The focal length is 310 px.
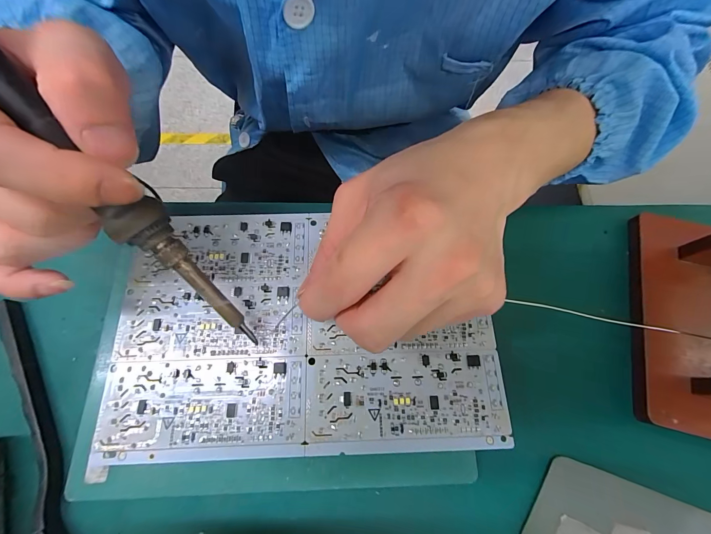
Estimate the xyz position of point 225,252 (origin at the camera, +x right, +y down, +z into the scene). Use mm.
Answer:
(-80, -9, 193)

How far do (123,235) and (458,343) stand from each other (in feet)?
0.55

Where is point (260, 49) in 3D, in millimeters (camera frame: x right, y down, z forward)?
(-68, -156, 225)

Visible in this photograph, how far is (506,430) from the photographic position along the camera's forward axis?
16.1cm

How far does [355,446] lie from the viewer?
0.16 meters

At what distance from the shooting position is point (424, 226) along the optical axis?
110 mm

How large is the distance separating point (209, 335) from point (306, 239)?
7.8cm

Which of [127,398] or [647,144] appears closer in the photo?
[127,398]

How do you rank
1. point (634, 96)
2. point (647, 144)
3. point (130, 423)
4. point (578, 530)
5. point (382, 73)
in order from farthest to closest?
point (382, 73), point (647, 144), point (634, 96), point (130, 423), point (578, 530)

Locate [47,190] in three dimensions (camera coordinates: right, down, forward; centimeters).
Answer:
(-10.3, -2.6, 10.6)

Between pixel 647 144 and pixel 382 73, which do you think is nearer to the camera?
pixel 647 144

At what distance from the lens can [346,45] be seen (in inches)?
8.75

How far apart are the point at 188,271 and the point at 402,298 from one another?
0.324ft

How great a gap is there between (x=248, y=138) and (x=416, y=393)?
1.289ft

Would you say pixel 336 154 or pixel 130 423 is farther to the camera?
pixel 336 154

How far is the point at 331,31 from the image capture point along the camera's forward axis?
212 mm

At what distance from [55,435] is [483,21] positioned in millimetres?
361

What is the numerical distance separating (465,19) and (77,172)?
241mm

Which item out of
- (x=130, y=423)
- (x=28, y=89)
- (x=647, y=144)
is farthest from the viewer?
(x=647, y=144)

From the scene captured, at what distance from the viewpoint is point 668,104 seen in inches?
7.59

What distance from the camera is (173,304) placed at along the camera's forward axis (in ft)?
0.59

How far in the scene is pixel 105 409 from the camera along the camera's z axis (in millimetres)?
161

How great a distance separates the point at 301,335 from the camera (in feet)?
0.58
